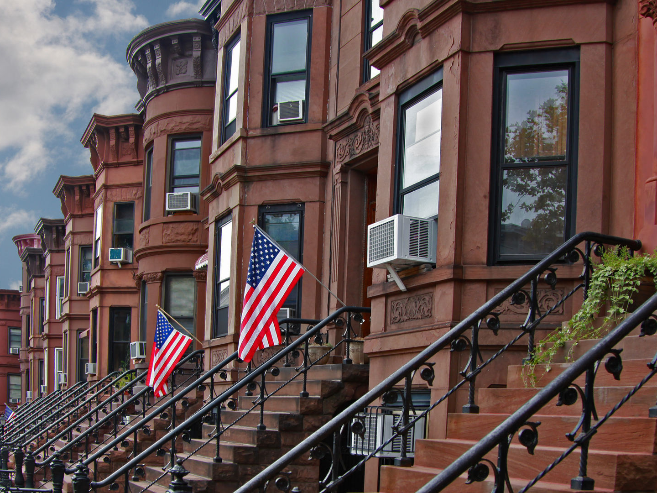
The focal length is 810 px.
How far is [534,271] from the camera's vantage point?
6438 mm

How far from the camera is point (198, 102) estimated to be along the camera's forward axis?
1789 centimetres

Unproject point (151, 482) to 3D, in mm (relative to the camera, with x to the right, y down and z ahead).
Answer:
(-2217, 2953, 10156)

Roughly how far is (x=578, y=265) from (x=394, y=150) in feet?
8.75

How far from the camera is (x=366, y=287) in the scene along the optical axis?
11840 millimetres

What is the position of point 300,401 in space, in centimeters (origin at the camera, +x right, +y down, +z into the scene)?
(-32, 180, 947)

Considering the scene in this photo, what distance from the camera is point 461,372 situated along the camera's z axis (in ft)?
21.6

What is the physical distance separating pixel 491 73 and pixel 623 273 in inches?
97.1

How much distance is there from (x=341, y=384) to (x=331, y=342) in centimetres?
228

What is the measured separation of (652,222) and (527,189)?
1.25 m

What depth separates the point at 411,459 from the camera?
6488mm

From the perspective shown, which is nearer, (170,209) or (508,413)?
(508,413)

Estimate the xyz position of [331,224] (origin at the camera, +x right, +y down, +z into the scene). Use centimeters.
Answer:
(5, -34, 1241)

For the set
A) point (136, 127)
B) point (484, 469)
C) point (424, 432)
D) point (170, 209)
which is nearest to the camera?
point (484, 469)

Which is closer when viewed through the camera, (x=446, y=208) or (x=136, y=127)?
(x=446, y=208)

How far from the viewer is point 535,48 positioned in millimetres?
7869

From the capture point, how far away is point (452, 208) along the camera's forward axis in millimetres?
7863

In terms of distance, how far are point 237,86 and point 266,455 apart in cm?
692

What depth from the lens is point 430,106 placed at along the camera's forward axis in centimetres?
863

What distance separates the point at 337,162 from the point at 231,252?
2.44 m

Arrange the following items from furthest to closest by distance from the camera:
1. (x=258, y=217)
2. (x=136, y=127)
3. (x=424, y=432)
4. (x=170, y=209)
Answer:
(x=136, y=127) → (x=170, y=209) → (x=258, y=217) → (x=424, y=432)

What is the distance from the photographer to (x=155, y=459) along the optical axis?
12.8 metres

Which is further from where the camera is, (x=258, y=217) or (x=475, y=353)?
(x=258, y=217)
